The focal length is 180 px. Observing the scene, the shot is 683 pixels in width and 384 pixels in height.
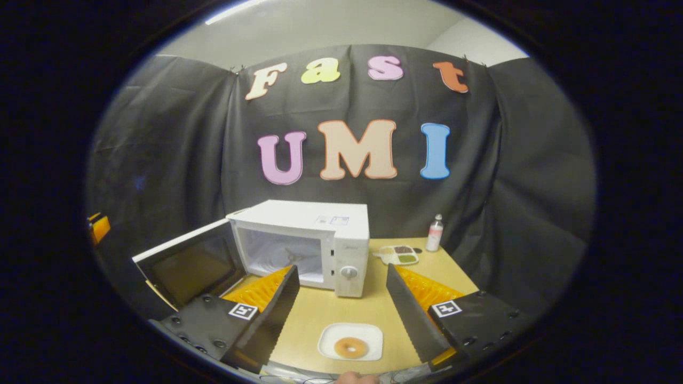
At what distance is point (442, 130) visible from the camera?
2.332 ft

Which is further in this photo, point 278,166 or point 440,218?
point 278,166

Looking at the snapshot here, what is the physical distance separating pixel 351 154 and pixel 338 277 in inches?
24.30

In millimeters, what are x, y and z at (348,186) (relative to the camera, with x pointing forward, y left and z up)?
(834, -31, 47)

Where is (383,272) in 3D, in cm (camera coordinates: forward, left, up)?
(55.7, -15.3, -32.4)

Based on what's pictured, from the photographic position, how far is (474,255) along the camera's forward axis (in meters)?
0.81

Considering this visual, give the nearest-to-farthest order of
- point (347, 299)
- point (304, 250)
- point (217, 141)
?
point (347, 299) < point (304, 250) < point (217, 141)

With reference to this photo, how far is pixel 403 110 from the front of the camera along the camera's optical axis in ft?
2.36

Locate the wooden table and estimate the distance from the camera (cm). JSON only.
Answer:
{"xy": [373, 306], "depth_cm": 38.8}

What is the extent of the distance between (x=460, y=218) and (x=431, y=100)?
2.487 ft

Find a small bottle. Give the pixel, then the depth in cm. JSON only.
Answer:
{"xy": [435, 233], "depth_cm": 65.5}

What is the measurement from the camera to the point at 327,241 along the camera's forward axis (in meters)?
0.42

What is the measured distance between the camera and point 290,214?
21.07 inches

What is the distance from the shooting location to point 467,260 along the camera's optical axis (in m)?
0.83

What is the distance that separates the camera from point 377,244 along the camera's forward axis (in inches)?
30.85

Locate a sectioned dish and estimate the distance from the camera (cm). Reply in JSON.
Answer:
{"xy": [397, 254], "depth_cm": 65.0}

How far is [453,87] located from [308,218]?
3.504 ft

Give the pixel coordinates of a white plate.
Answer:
(350,333)

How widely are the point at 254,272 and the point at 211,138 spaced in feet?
3.22

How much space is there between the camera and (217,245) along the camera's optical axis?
14.72 inches

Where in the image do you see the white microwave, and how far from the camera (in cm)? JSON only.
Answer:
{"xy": [320, 224], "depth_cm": 45.5}

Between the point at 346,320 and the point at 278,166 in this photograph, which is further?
the point at 278,166
